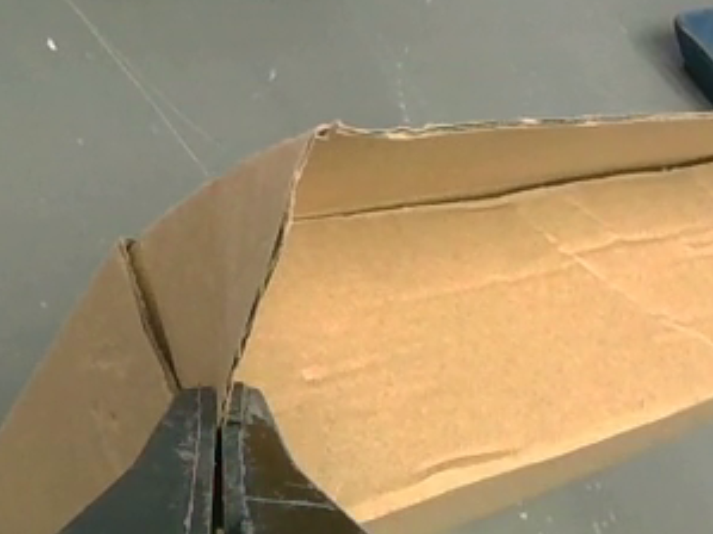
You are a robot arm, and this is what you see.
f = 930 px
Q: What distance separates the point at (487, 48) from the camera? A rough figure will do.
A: 572 millimeters
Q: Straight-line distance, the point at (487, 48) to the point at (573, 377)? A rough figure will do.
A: 394 millimeters
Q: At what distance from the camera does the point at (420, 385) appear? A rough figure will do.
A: 186 millimeters
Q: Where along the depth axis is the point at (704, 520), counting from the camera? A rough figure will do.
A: 478 millimeters
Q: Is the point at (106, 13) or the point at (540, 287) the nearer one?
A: the point at (540, 287)
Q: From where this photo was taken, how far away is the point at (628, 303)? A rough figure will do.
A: 234 millimeters
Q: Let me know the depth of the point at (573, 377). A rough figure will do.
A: 210 millimeters
